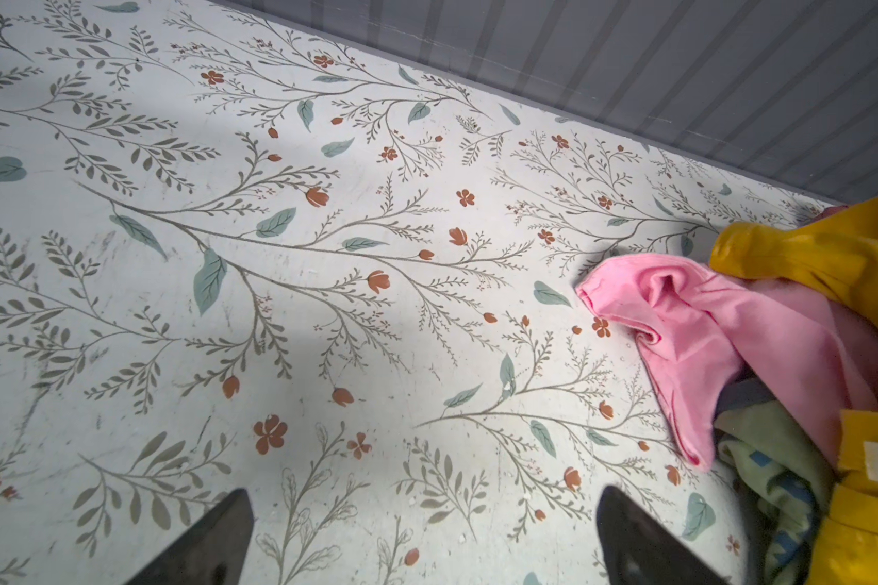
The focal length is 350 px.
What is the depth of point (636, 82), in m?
0.390
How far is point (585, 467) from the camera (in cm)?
21.3
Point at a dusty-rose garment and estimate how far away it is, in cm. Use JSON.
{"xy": [707, 320], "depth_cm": 24.7}
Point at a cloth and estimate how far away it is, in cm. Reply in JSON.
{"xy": [775, 458], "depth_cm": 19.7}
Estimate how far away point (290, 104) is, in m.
0.275
